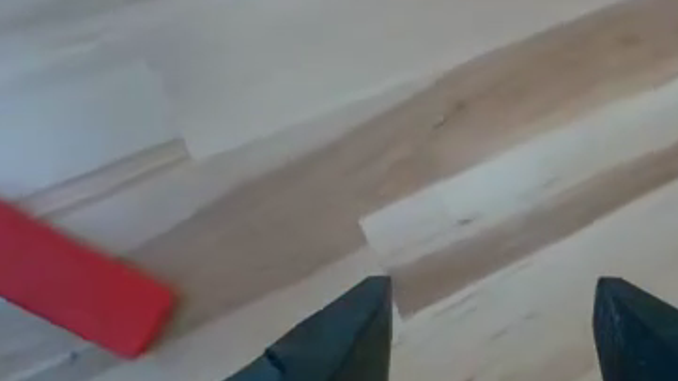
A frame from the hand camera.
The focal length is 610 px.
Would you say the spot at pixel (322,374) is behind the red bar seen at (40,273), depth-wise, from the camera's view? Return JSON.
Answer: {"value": false}
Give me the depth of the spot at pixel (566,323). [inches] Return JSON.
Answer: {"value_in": 9.9}
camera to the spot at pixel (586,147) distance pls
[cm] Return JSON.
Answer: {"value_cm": 25.9}
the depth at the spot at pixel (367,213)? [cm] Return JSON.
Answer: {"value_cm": 24.6}
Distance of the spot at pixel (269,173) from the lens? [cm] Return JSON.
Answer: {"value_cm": 24.3}
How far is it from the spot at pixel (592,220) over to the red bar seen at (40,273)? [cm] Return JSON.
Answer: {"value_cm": 21.3}
